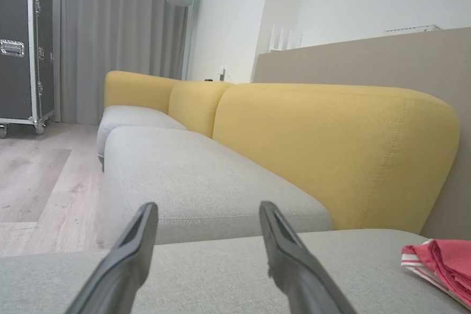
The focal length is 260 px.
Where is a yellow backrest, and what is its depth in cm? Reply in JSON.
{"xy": [357, 141], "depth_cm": 69.6}
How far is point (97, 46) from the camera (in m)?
2.990
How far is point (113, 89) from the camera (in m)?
2.480
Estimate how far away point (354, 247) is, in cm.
43.2
